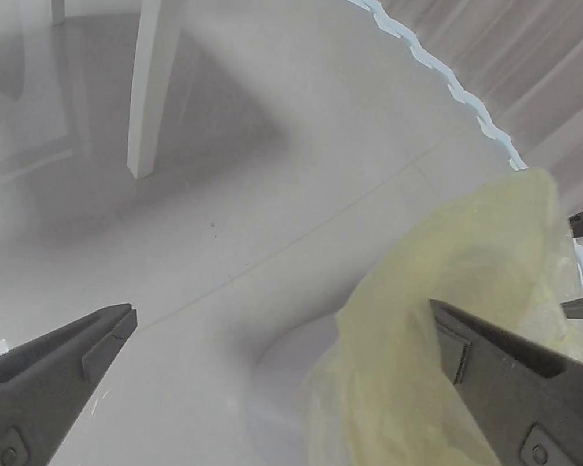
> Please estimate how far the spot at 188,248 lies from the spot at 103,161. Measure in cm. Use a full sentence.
As the crow flies, the spot at 188,248 to the spot at 103,161 is 15.7 cm.
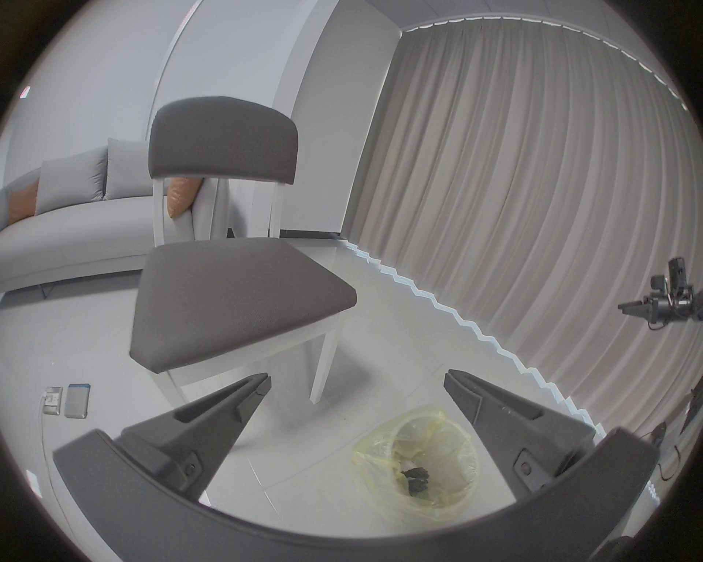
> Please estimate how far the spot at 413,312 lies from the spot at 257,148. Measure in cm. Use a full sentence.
As the crow flies, the spot at 413,312 to the spot at 257,148 is 124.0 cm.
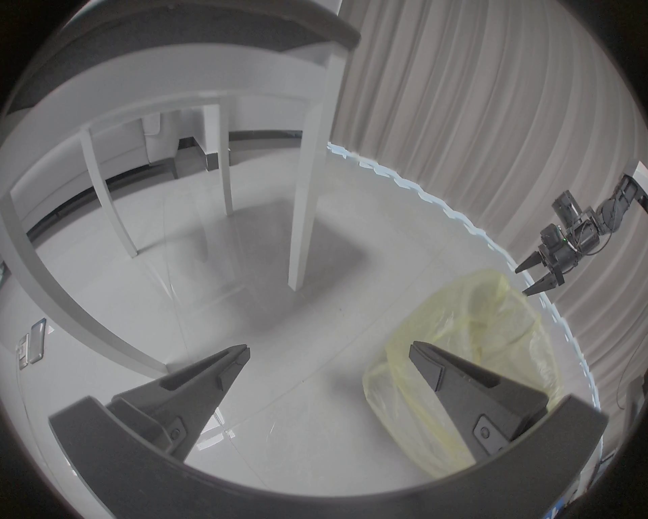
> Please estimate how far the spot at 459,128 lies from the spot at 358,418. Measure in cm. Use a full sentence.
As the crow flies, the spot at 459,128 to the spot at 358,418 is 148.2 cm.
